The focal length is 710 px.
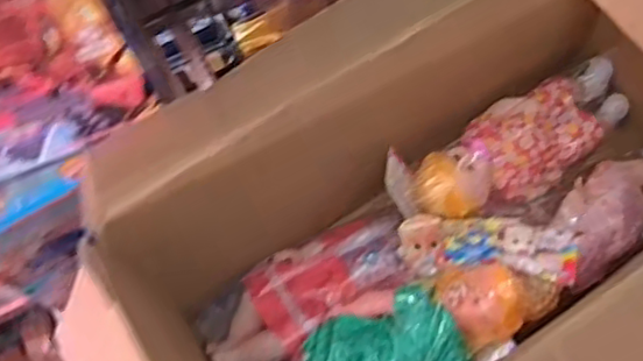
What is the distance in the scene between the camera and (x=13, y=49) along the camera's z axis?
0.630 m

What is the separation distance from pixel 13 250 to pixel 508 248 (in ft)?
1.867

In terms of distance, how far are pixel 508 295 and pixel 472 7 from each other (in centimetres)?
34.2

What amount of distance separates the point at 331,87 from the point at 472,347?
332mm

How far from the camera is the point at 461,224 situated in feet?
2.603

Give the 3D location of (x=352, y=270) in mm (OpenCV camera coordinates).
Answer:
(38, 108, 845)

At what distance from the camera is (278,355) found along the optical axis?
0.812 meters

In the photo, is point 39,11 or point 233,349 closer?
point 39,11

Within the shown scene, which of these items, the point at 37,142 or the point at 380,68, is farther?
the point at 380,68

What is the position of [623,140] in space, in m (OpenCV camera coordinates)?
(0.410, -0.054, 0.940)

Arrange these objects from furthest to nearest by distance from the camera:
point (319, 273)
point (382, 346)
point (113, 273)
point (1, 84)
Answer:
point (319, 273) → point (382, 346) → point (1, 84) → point (113, 273)

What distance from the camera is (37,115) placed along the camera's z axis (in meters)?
0.720

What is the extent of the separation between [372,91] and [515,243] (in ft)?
0.858

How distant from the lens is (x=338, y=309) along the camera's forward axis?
0.798m

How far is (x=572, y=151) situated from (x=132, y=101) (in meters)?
0.516

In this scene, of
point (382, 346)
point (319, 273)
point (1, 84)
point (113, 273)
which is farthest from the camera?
point (319, 273)

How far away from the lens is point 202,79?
1.298 m

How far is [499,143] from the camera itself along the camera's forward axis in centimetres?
83.2

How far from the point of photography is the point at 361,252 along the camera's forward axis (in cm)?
86.3

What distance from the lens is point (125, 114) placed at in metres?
0.771

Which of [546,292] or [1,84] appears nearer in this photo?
[1,84]

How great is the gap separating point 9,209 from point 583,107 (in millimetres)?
692

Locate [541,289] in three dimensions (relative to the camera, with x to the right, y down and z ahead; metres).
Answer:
(0.241, 0.119, 0.762)
